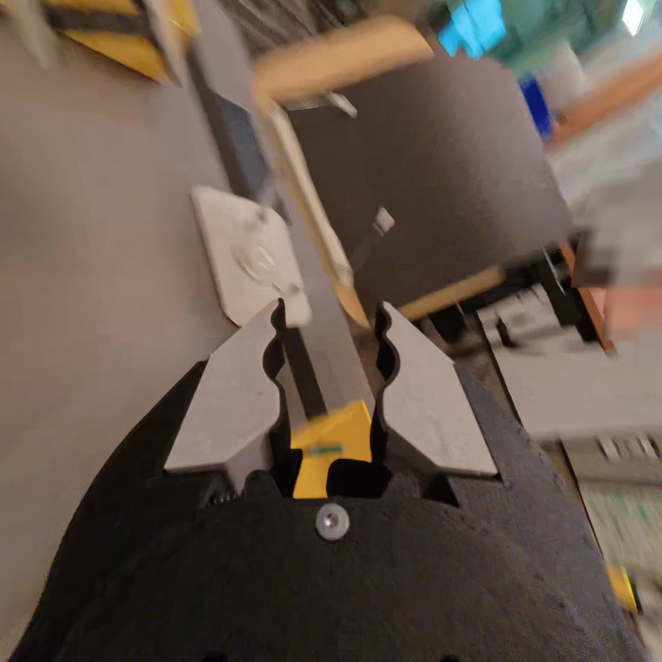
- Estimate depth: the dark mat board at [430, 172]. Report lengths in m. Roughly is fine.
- I'd estimate 0.35 m.
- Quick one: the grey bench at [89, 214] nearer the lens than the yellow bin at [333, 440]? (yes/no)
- yes
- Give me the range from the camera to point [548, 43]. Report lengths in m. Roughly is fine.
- Roughly 3.32 m from the viewpoint.
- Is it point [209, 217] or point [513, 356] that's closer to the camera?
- The closer one is point [209, 217].
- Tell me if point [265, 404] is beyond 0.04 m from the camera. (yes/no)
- yes
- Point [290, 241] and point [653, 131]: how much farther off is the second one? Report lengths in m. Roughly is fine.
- Approximately 1.95 m.
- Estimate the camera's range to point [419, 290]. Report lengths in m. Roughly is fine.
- It's 0.34 m away.
